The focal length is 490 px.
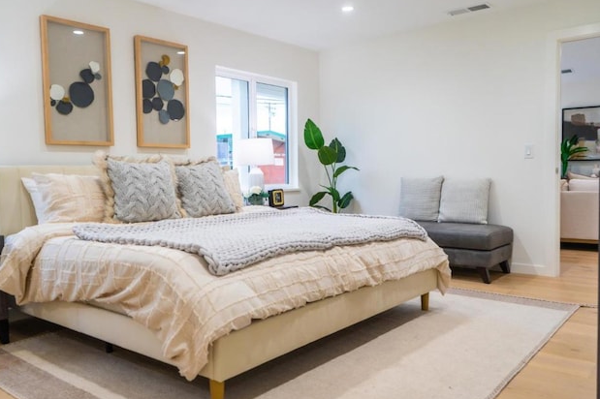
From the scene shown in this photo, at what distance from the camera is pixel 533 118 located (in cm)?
428

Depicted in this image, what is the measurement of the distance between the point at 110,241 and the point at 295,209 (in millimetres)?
1639

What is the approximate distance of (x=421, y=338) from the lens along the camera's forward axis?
271cm

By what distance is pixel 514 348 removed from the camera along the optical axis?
8.37 feet

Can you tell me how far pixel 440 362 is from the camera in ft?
7.75

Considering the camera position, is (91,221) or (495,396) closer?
(495,396)

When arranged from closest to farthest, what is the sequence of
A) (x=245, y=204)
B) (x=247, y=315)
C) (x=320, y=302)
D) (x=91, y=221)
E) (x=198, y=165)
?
(x=247, y=315) < (x=320, y=302) < (x=91, y=221) < (x=198, y=165) < (x=245, y=204)

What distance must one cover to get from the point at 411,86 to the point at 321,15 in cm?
124

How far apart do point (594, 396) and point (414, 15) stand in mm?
3454

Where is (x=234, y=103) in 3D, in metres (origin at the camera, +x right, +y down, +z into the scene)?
(-0.67, -0.97, 4.95)

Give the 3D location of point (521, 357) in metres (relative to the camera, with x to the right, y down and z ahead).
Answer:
(1.09, 0.78, 2.42)

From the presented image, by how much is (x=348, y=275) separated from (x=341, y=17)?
9.52 ft

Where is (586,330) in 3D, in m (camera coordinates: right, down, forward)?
(1.65, 0.76, 2.83)

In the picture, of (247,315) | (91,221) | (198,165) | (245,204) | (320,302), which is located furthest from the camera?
(245,204)

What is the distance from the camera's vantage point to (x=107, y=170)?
3137mm

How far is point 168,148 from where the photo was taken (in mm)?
4130

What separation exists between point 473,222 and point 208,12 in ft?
9.69

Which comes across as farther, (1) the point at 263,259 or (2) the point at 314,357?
(2) the point at 314,357

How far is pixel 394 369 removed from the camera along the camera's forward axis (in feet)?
7.50

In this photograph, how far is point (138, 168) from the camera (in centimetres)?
319

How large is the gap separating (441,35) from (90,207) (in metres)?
3.58

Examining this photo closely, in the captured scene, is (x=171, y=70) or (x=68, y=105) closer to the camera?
(x=68, y=105)

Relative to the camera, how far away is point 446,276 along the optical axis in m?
3.24
